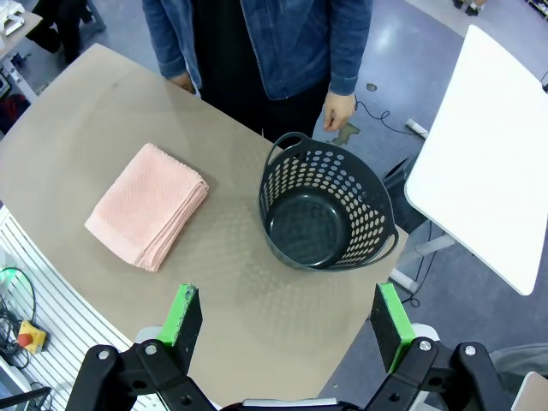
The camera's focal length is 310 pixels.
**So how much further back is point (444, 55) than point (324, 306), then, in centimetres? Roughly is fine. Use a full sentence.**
Along the optical axis, point (444, 55) is offset behind point (324, 306) by 161 cm.

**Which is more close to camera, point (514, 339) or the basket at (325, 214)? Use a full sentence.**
Of the basket at (325, 214) and point (514, 339), the one nearer the lens is the basket at (325, 214).

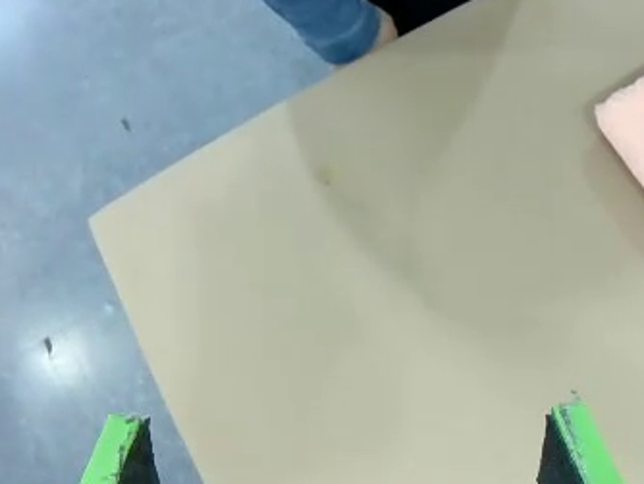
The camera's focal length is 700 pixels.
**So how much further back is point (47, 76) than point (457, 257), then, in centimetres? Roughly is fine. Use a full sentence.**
Along the optical axis, point (47, 76) is offset behind point (457, 257) by 125 cm.

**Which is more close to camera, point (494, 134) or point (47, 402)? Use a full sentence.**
Of point (47, 402) and point (494, 134), the one nearer the lens is point (494, 134).

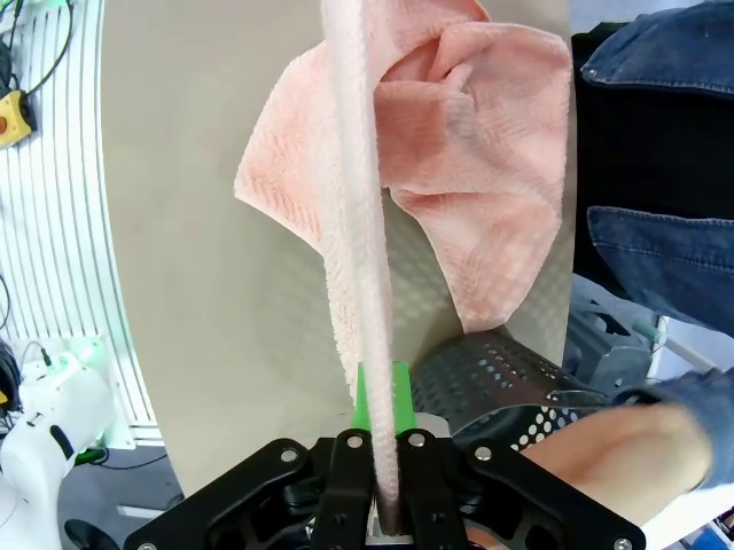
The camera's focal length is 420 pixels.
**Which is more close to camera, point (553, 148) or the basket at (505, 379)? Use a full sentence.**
Of the basket at (505, 379) and point (553, 148), the one nearer the lens is the basket at (505, 379).

